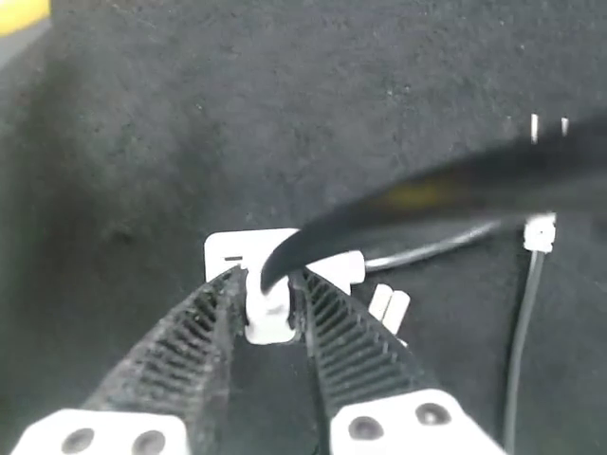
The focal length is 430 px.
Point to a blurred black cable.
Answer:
(427, 190)

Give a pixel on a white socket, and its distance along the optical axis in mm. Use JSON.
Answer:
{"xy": [223, 248], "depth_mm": 154}

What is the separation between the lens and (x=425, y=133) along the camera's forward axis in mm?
173

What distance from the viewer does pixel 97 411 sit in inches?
3.04

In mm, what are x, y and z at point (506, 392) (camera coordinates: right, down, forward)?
(81, 66, 167)

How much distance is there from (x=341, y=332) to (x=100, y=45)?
143 millimetres

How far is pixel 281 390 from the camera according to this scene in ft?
0.530

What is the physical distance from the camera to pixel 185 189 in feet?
0.540

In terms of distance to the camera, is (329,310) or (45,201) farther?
(45,201)

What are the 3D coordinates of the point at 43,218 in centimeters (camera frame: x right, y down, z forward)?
(-9.4, -0.1, 16.0)

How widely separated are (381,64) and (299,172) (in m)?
0.055

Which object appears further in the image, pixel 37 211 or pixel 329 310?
pixel 37 211

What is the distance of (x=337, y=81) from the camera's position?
0.564 feet

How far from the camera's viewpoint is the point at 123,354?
0.159 m

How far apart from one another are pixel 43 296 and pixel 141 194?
0.051m

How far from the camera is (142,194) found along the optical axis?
6.43 inches

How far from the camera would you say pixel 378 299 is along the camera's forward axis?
16.1 cm

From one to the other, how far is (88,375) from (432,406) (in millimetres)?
129
